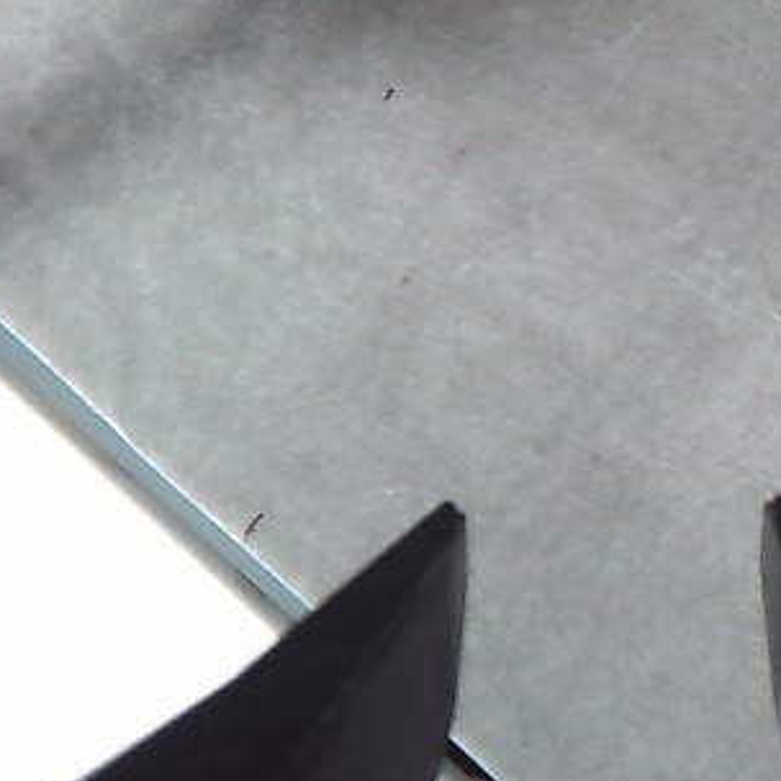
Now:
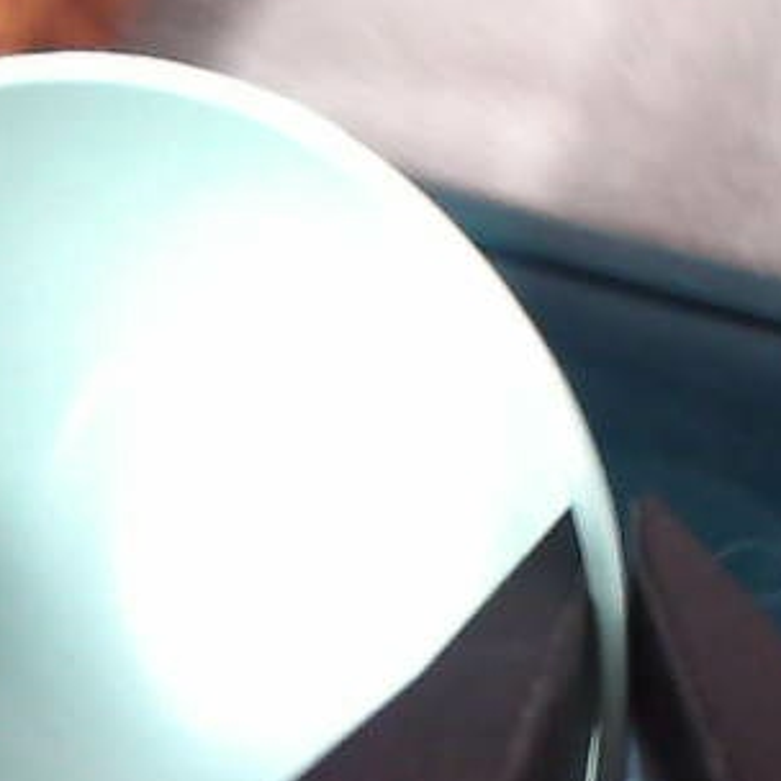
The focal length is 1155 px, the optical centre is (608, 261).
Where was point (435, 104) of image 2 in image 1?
out of view
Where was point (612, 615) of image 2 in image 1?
moved
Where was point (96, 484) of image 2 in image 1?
out of view
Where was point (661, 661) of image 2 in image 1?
on the gripper
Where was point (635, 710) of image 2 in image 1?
on the gripper
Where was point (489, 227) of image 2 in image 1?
out of view
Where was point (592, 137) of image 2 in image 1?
out of view
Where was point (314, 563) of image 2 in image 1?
out of view
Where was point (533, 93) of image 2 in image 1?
out of view
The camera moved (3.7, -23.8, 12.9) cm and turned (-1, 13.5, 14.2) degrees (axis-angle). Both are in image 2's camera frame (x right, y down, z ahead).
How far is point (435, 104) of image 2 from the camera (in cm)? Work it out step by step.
In image 1: out of view, so can't triangulate
Depth ≈ 29.7 cm
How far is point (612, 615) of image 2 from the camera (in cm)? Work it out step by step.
In image 1: it moved, so can't triangulate
Depth ≈ 10.3 cm
